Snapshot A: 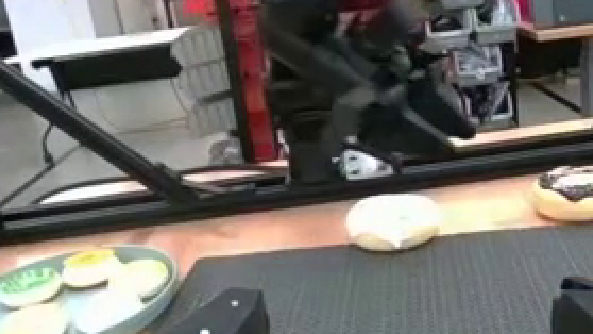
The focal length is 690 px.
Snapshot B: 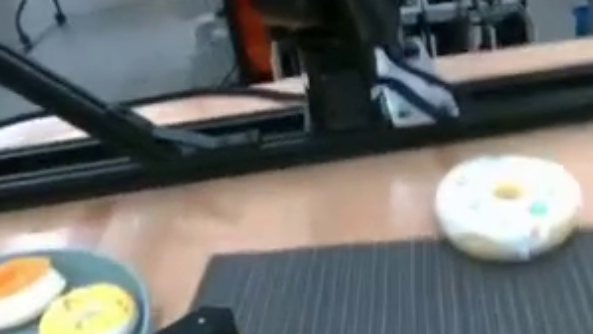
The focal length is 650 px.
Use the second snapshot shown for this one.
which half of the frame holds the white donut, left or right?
right
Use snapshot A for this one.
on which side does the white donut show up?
right
